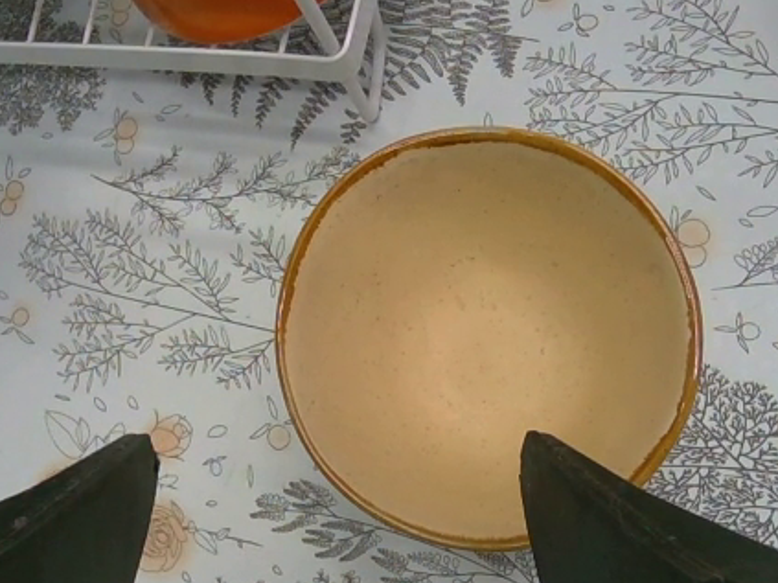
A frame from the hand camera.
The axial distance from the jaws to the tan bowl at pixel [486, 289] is 78 millimeters.
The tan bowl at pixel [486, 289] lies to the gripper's right.
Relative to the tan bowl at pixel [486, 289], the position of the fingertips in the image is lower.
